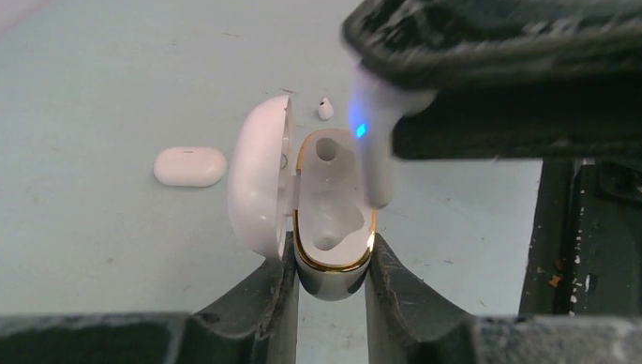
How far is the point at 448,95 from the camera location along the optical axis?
6.7 cm

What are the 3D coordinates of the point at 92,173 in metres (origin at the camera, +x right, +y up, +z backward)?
(-0.225, 0.009, -0.409)

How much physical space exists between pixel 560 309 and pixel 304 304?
191mm

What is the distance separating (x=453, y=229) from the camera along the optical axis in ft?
1.074

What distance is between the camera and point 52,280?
0.341 meters

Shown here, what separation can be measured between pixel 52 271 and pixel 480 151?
385mm

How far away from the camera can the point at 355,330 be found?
0.288 meters

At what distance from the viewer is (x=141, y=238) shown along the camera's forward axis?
356 millimetres

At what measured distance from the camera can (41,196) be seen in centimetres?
39.9

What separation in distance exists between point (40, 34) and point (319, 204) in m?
0.632

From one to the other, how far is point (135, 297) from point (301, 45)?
33.5 cm

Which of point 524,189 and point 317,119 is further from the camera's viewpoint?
point 317,119

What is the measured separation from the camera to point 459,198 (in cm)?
34.4

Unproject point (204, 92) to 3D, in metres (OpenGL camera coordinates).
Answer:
(-0.130, 0.101, -0.464)

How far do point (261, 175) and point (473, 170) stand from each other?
302 millimetres

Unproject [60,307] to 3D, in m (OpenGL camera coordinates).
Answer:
(-0.206, -0.099, -0.326)

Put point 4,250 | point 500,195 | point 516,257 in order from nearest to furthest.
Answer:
point 516,257
point 500,195
point 4,250

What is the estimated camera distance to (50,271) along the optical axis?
0.347 m

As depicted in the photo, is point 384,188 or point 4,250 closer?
point 384,188

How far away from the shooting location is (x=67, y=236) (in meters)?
0.366

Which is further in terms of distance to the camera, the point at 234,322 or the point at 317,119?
the point at 317,119

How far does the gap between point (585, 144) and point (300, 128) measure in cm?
36.2

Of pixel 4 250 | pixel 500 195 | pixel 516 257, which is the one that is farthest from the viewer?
pixel 4 250
